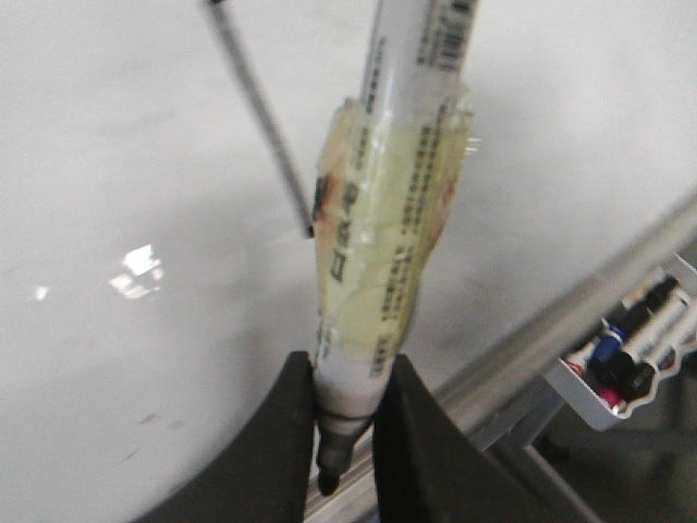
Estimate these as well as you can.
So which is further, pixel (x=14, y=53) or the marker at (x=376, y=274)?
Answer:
pixel (x=14, y=53)
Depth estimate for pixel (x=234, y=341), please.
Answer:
145 millimeters
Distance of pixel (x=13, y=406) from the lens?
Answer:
116 millimeters
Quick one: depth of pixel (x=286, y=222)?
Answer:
154 millimeters
